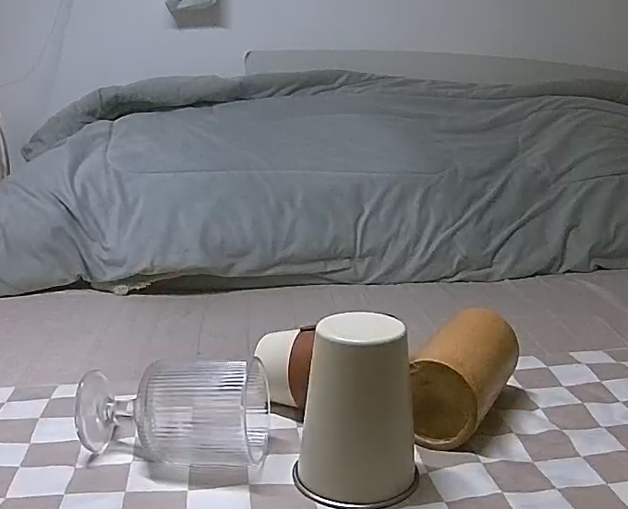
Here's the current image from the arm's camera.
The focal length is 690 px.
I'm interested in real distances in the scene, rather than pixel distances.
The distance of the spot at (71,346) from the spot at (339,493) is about 53.6 centimetres.
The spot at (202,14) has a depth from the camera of 143.5 centimetres.
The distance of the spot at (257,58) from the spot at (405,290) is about 64.9 centimetres.
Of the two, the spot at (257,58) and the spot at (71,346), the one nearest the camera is the spot at (71,346).
